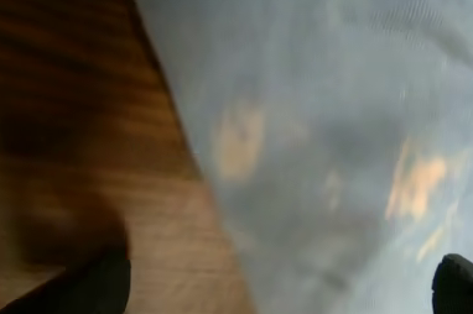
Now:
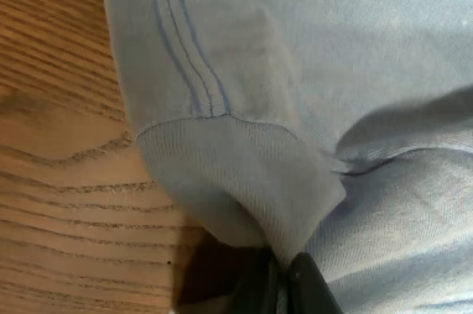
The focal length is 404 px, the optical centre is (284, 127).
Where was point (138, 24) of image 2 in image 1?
out of view
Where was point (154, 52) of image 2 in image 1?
out of view
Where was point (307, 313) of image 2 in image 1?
on the gripper
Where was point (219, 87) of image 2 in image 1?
out of view
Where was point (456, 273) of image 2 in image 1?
out of view
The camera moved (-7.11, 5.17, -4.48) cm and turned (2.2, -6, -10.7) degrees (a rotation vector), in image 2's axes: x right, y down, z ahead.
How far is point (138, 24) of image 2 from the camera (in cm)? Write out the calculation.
Match in image 1: out of view, so can't triangulate
Depth ≈ 13.0 cm
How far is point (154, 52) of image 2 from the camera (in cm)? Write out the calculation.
Match in image 1: out of view, so can't triangulate
Depth ≈ 13.3 cm
